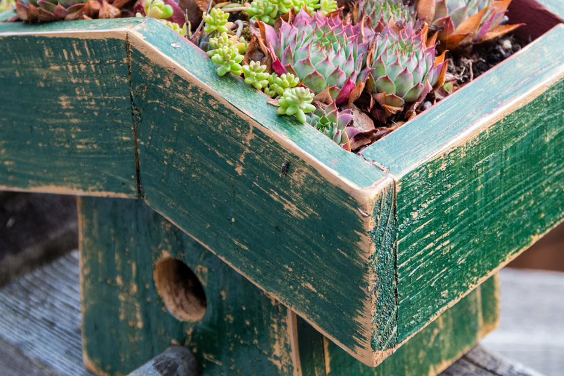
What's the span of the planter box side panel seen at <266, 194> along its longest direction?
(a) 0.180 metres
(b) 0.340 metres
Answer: a
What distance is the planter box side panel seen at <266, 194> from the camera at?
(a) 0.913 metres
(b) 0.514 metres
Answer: b
